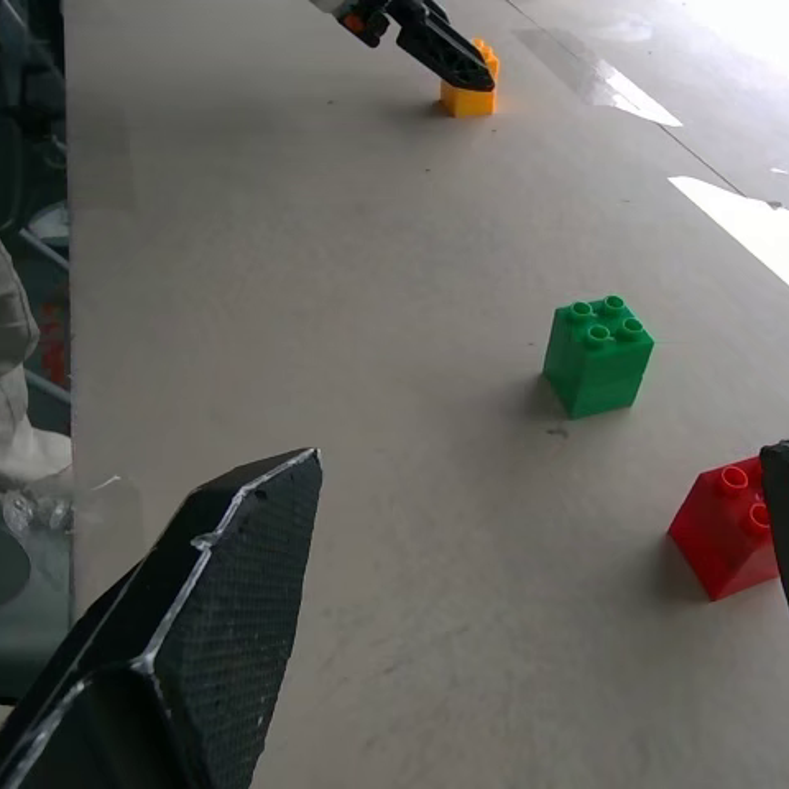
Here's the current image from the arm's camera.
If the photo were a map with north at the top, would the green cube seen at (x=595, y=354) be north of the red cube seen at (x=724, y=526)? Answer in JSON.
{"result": "yes"}
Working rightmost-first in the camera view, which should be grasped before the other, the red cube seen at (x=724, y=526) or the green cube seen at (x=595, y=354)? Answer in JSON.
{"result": "the red cube"}
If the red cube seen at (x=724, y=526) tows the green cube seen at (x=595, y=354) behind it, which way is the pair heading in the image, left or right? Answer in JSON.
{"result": "right"}
